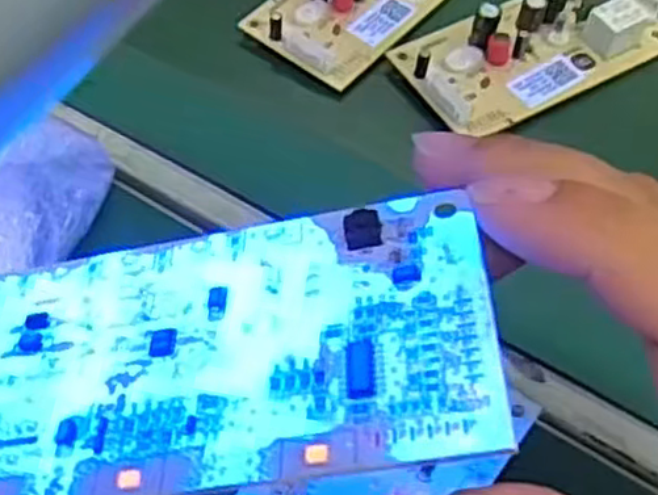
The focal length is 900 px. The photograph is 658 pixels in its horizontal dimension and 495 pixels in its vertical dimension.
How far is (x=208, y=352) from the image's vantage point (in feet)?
0.500

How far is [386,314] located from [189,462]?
3.9cm

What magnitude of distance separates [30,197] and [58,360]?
149mm

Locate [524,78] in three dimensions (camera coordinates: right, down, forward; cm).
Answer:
(7.8, -6.8, 36.0)

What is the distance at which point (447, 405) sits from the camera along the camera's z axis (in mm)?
134

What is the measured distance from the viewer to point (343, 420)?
137 millimetres

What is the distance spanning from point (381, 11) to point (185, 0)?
8.5cm

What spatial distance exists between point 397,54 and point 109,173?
0.126 meters

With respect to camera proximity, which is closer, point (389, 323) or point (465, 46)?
point (389, 323)

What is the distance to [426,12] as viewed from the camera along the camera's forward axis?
38.3 centimetres

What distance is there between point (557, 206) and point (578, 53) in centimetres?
25.3

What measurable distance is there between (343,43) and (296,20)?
23 millimetres

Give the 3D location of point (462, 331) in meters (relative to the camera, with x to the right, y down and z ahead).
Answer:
(0.021, 0.013, 0.143)

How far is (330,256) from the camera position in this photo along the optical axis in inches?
6.36

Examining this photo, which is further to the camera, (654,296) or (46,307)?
(46,307)

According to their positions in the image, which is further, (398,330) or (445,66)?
(445,66)

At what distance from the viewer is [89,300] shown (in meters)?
0.169

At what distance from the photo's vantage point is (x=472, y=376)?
13.6 cm

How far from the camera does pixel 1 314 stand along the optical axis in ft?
0.567

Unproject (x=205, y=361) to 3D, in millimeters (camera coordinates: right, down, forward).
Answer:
(-21, 19, 151)

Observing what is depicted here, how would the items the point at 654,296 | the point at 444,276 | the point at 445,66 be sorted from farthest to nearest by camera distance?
1. the point at 445,66
2. the point at 444,276
3. the point at 654,296

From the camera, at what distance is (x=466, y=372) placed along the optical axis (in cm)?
13.7

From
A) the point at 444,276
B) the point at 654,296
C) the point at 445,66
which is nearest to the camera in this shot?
the point at 654,296
